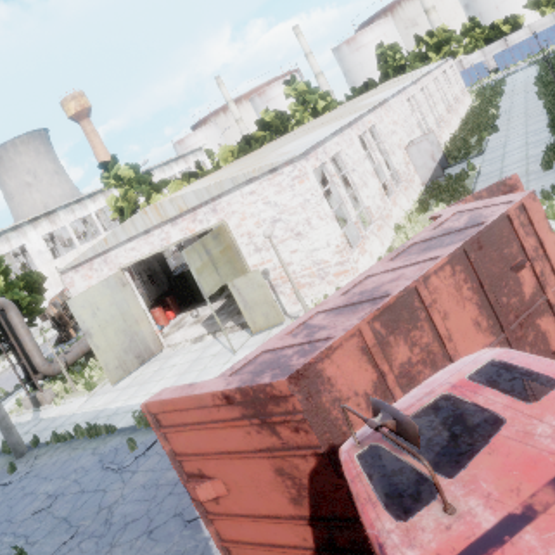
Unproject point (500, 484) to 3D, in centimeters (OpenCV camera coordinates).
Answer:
(139, 132, 401)

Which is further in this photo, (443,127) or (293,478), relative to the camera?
(443,127)

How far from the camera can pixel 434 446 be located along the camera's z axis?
18.3 ft

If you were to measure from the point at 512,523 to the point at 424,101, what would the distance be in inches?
1525

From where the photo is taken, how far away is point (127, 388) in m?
20.8

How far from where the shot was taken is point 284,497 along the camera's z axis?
25.6 ft

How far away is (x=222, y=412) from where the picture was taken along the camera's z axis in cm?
768

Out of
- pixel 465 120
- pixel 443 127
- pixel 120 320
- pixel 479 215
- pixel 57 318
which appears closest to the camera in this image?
pixel 479 215

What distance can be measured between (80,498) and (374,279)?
9758mm

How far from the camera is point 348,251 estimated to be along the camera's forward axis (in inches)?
756

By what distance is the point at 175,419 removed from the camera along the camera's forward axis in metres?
8.20

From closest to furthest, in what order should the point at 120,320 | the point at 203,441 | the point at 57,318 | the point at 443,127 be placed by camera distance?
the point at 203,441
the point at 120,320
the point at 57,318
the point at 443,127

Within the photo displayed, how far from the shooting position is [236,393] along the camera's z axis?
7356 mm

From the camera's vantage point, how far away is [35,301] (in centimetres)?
2542

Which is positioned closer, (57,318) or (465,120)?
(57,318)

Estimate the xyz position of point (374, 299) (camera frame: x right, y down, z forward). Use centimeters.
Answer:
(128, 29, 822)

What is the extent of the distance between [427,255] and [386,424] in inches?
200

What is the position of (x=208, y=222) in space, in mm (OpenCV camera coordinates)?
(-2632, -2061, 20167)

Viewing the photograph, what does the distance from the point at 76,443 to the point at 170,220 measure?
8605 millimetres

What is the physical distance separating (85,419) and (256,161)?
1157cm

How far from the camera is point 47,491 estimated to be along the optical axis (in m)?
15.0

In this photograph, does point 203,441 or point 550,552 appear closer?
point 550,552

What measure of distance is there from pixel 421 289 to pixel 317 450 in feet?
8.79
